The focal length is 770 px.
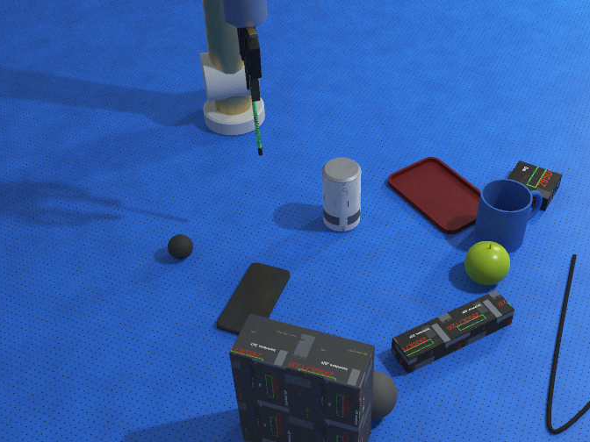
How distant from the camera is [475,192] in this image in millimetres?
1412

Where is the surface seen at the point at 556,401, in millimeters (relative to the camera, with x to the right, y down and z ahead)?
(375, 259, 1083)

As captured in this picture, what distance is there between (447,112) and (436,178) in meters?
0.224

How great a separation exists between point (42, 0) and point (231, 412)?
139.5cm

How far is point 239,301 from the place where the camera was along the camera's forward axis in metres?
1.238

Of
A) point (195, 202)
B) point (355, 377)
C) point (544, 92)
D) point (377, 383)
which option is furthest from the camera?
point (544, 92)

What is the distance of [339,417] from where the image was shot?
93.6cm

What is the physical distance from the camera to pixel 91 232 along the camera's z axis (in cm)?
138.1

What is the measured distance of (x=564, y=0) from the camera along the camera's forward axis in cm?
195.0

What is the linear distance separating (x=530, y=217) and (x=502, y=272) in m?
0.165

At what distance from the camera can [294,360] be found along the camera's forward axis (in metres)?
0.911

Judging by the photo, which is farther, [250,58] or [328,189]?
[328,189]

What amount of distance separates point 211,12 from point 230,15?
1.072 ft

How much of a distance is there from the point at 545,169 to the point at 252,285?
23.39 inches

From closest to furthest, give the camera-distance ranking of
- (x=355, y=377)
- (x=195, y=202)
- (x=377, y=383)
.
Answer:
(x=355, y=377) < (x=377, y=383) < (x=195, y=202)

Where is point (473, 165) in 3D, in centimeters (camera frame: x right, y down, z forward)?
(34.8, -10.9, 147.8)

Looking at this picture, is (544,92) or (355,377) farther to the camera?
(544,92)

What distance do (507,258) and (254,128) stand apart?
0.612 meters

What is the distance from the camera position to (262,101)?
5.262ft

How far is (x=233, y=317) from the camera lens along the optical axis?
1214mm

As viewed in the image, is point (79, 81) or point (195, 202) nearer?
point (195, 202)

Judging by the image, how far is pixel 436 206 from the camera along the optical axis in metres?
1.391

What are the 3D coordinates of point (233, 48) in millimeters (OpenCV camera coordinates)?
(-117, -326, 1452)
